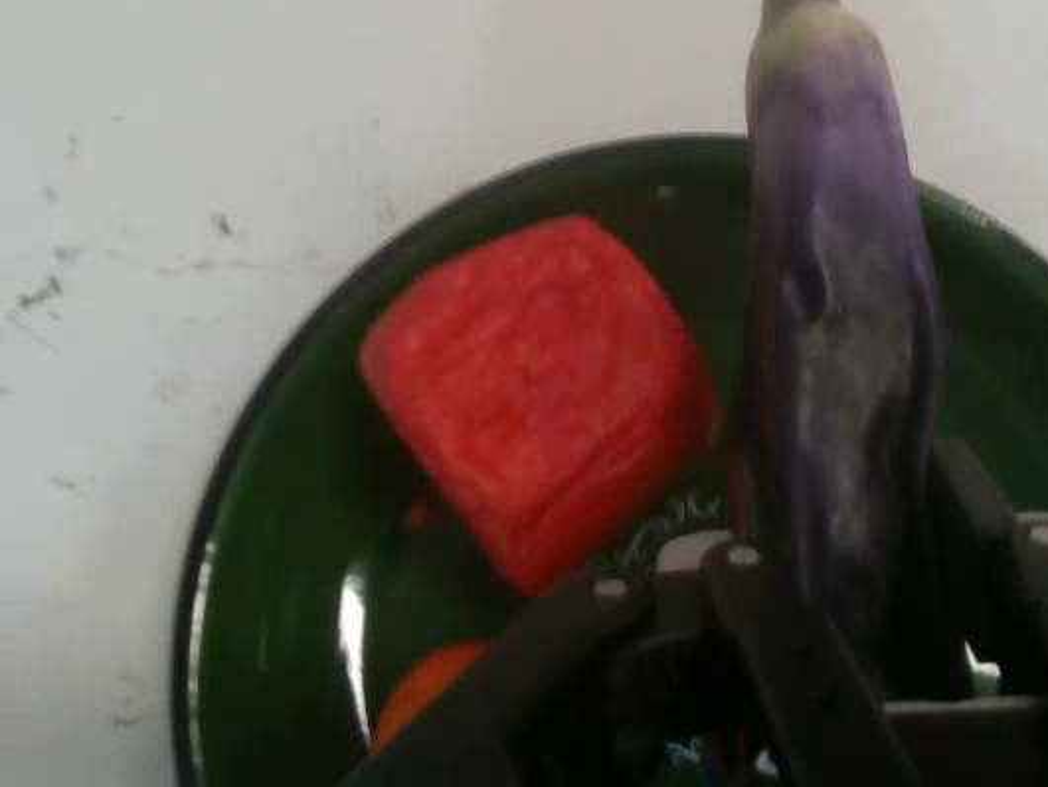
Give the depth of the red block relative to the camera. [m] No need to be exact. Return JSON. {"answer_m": 0.23}
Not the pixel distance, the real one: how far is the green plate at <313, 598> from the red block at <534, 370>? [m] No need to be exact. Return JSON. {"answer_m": 0.08}
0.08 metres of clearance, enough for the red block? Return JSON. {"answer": true}
